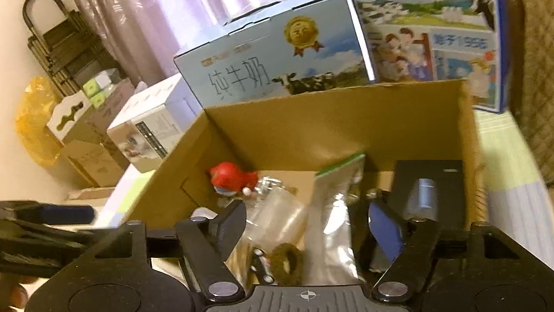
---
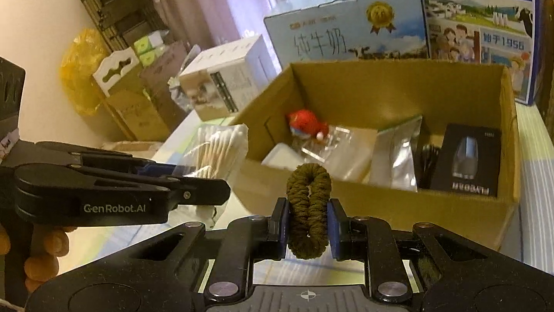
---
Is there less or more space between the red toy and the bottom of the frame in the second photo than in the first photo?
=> More
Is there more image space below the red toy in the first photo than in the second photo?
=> No
